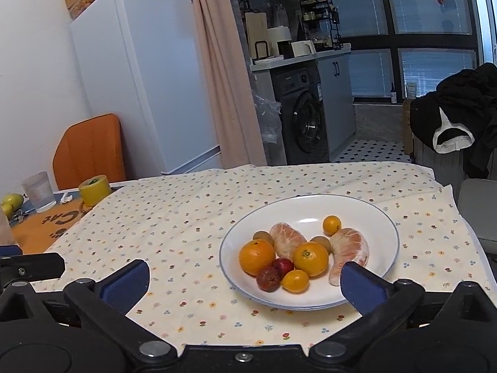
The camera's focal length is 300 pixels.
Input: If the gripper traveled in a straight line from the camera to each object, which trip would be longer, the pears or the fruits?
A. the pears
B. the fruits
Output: A
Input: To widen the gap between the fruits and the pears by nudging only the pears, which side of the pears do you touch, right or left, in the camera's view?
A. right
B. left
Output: A
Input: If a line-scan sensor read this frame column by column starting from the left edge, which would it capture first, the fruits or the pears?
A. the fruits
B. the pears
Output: B
